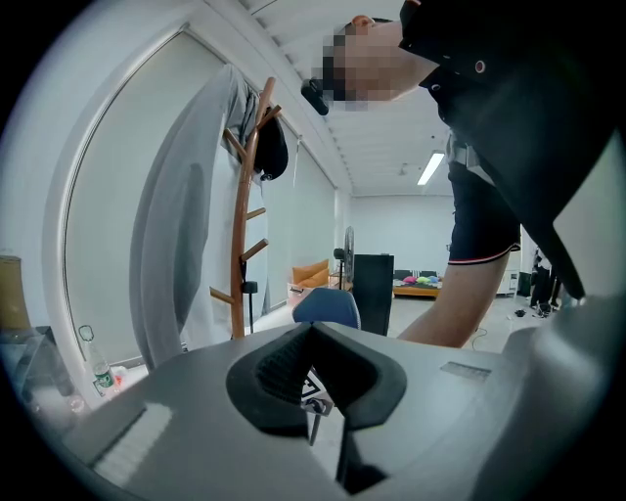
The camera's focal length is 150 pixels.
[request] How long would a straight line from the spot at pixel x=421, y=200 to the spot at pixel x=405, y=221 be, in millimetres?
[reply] 787
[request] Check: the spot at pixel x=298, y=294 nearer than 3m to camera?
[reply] Yes
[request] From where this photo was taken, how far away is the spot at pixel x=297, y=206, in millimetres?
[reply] 1848
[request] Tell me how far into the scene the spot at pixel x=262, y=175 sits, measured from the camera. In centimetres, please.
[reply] 42.4
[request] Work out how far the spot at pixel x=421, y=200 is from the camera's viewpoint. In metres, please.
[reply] 3.390
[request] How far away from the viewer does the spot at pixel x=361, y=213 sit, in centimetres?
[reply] 390.1
